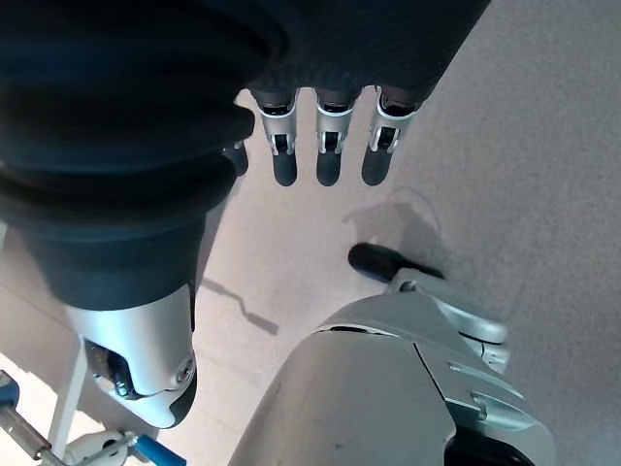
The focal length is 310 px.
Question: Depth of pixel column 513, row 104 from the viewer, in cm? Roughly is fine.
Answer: 59 cm.

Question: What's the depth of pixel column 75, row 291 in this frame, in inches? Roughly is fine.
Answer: 3 in.

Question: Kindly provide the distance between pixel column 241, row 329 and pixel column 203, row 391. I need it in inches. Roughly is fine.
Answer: 8 in.

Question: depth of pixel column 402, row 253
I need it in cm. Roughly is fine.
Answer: 65 cm.

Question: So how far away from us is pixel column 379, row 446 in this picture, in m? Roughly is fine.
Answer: 0.14 m.

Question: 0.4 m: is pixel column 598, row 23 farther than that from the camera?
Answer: Yes.

